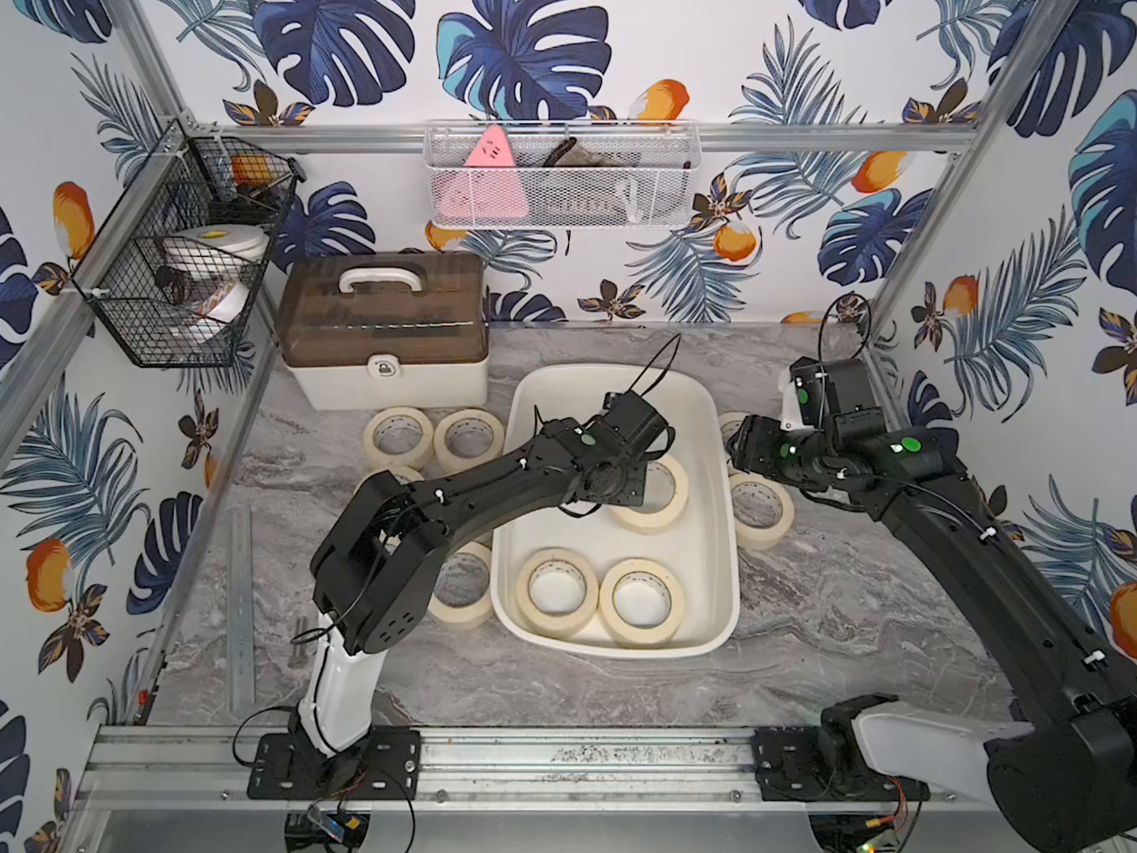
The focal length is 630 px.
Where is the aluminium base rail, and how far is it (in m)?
(513, 773), 0.766 m
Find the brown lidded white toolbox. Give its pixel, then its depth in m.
(361, 331), 0.935 m
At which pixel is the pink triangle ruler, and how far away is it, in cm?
(488, 188), 88.8 cm
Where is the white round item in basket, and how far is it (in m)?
(215, 255), 0.810 m
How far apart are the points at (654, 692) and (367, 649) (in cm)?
46.2
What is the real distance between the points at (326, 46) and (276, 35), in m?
0.067
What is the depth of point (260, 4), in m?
0.821
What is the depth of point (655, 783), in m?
0.751
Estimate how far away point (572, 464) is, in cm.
62.3
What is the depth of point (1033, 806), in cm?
42.8
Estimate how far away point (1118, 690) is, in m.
0.405
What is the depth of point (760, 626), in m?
0.873
